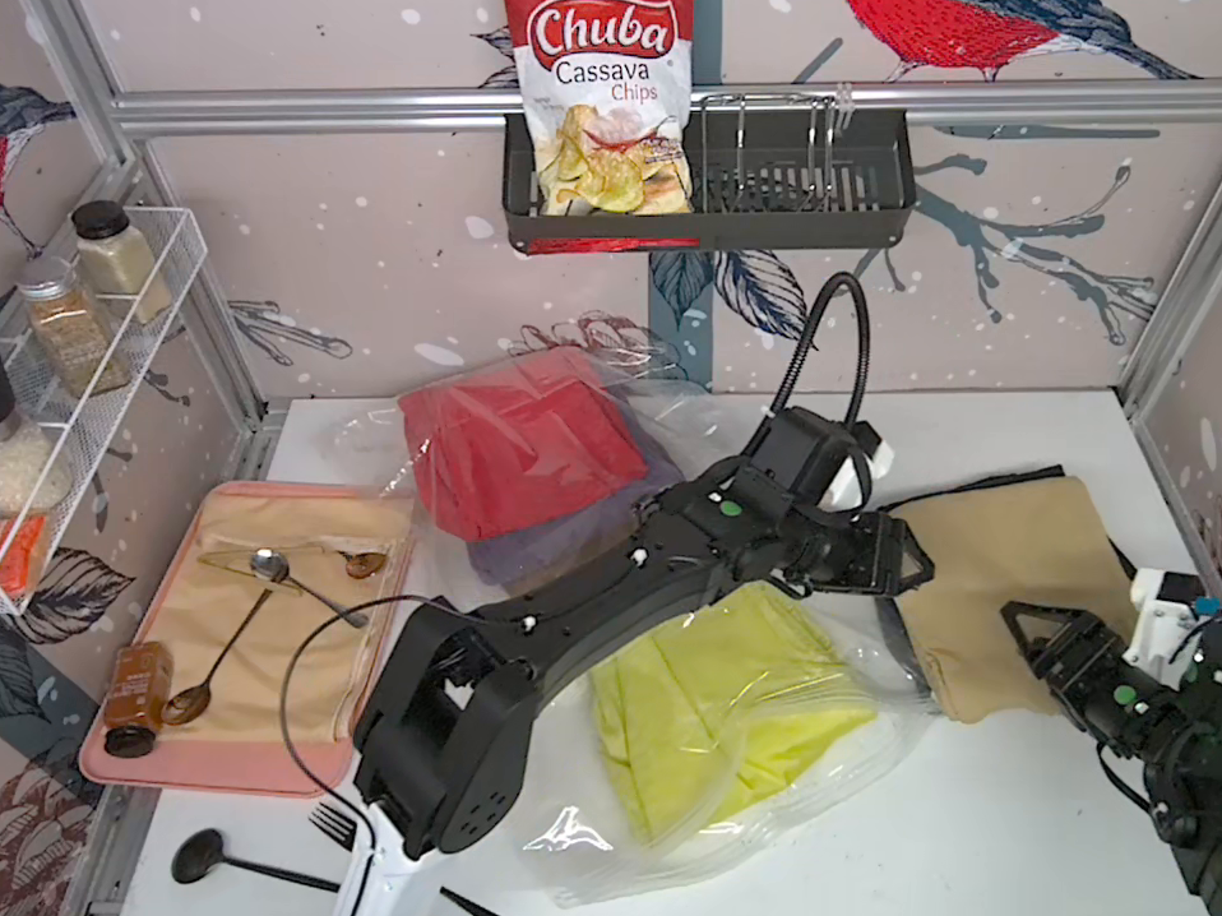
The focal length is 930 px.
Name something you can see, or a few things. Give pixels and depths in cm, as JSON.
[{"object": "brown spice jar", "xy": [72, 332], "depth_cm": 75.9}, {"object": "red Chuba cassava chips bag", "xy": [605, 45], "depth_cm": 83.3}, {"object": "metal spoon", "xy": [268, 563], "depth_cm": 104.6}, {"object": "amber sauce bottle", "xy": [143, 672], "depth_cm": 93.2}, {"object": "small red packet", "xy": [7, 549], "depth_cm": 64.6}, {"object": "yellow spice jar", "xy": [116, 263], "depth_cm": 82.2}]
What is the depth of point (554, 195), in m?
0.890
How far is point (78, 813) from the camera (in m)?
0.910
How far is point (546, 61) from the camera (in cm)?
84.6
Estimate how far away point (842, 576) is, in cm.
76.9
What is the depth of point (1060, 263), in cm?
115.7
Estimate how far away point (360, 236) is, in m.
1.092
